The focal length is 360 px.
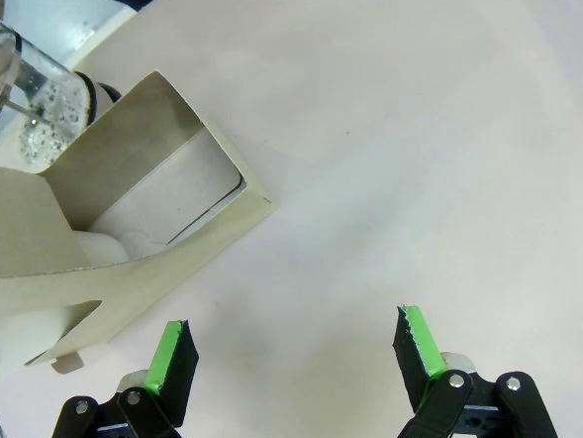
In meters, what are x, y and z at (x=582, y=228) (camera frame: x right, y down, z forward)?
(0.226, 0.006, 0.213)

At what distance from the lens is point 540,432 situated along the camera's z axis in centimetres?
6.1

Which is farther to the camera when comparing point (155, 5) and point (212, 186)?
point (155, 5)

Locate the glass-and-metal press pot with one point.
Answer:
[17, 90]

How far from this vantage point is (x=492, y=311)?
0.716 feet

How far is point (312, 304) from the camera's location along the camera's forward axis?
0.771 feet

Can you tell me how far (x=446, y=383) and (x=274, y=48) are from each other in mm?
253

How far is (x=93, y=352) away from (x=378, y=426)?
0.760ft

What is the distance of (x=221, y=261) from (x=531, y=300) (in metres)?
0.226

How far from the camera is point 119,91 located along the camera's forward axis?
271 millimetres

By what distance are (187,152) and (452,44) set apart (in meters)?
0.222

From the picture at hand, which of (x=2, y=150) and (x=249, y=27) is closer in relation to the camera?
(x=249, y=27)

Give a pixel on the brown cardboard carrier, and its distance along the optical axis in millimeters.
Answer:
(120, 217), 259 millimeters

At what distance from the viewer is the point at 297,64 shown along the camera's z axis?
0.253 m

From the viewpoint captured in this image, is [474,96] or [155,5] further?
[155,5]

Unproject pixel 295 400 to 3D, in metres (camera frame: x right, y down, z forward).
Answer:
(0.003, 0.127, 0.230)

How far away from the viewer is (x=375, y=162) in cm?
23.9

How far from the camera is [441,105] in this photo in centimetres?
23.6

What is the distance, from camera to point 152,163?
24.8 cm
